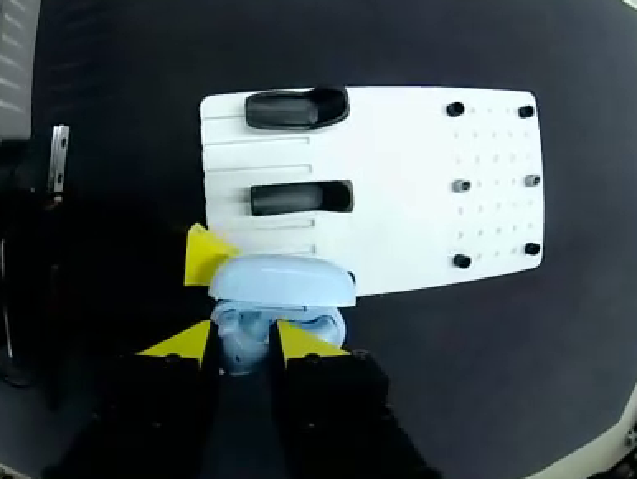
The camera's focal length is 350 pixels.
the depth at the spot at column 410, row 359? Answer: About 0.283 meters.
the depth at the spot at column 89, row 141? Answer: About 0.226 meters.
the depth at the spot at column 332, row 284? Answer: About 0.110 meters.
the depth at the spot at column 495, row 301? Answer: About 0.284 meters.
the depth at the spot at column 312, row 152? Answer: About 0.245 meters.
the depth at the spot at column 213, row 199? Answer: About 0.242 meters.
